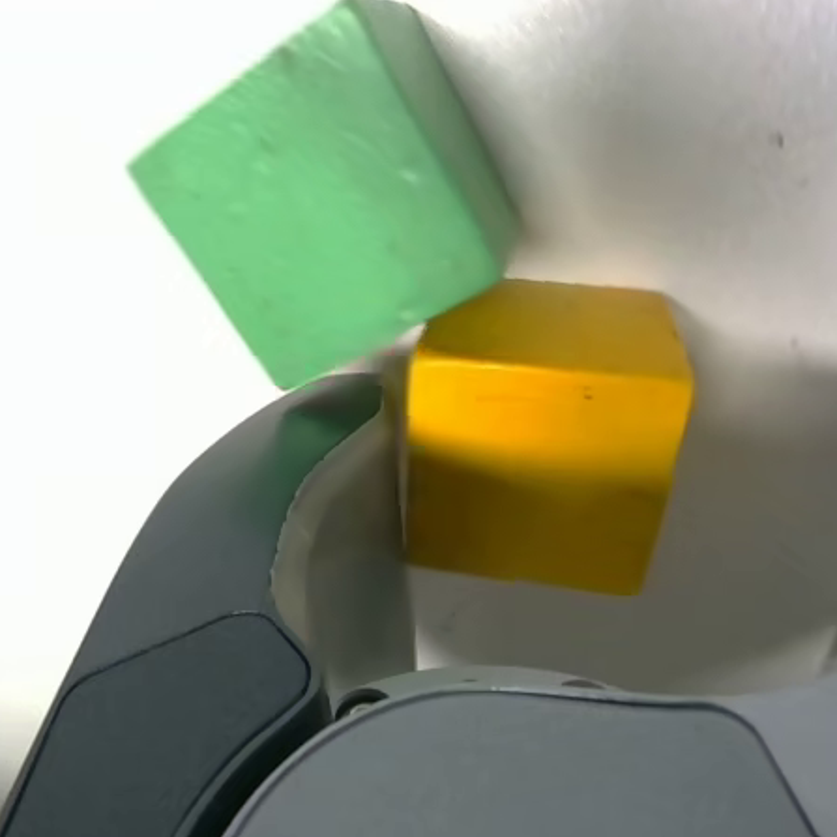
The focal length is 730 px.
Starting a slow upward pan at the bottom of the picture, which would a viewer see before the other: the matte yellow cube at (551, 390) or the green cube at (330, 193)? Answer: the matte yellow cube
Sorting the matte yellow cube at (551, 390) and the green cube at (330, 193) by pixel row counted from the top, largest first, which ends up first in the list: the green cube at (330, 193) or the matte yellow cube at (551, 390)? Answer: the matte yellow cube
